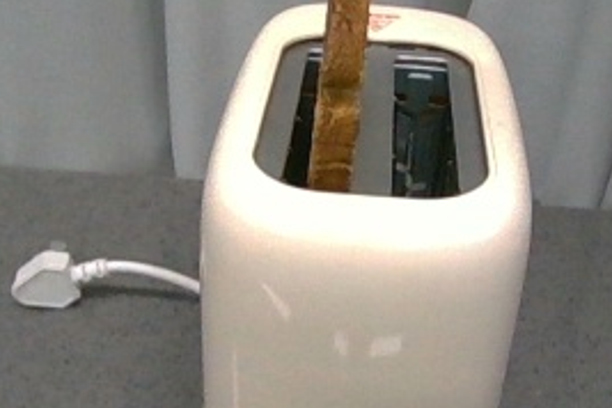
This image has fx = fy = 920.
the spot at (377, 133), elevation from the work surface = 6.3 inches.
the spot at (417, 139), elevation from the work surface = 4.9 inches.
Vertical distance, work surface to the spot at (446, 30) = 6.6 inches.
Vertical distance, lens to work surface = 12.9 inches.
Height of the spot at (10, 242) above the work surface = 0.0 inches.
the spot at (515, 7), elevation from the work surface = 5.6 inches.
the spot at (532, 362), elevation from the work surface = 0.0 inches.
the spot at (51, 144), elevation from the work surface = 0.7 inches.
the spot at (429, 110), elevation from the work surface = 5.4 inches.
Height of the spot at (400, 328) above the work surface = 4.7 inches.
